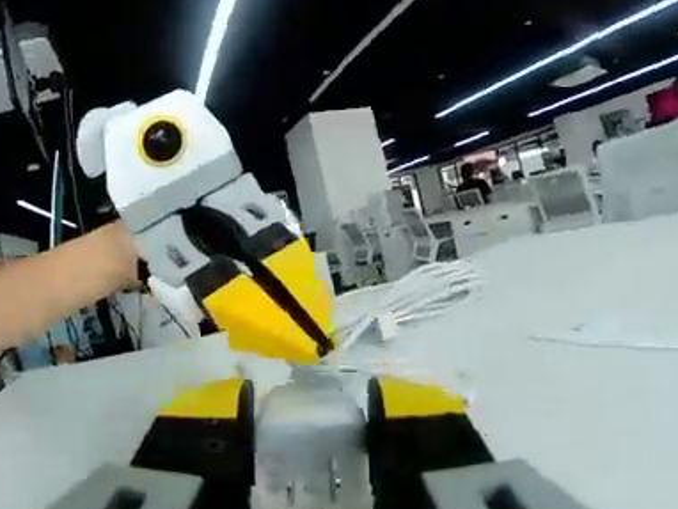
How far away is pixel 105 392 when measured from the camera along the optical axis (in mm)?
361

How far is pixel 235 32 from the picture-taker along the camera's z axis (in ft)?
9.271

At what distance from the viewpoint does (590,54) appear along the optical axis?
3618mm

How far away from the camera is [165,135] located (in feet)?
0.571

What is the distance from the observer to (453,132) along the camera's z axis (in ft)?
17.489

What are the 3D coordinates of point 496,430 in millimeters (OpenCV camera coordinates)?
(92, 103, 188)

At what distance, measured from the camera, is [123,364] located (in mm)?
484

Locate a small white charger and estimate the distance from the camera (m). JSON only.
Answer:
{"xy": [311, 451], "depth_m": 0.104}

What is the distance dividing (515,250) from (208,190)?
2.484 feet

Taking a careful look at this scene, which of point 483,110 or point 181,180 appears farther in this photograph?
point 483,110

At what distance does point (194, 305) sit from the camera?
0.510 feet

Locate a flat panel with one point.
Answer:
[677,330]

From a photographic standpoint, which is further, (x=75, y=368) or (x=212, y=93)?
(x=212, y=93)

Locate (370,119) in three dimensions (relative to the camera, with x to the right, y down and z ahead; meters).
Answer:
(0.450, -1.869, 4.981)

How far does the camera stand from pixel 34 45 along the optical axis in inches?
64.91

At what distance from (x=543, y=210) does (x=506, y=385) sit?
2395mm

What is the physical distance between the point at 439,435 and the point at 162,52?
3663 millimetres

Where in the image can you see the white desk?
(670, 454)

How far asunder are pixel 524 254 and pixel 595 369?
55.2 cm

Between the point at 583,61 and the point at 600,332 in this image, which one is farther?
the point at 583,61
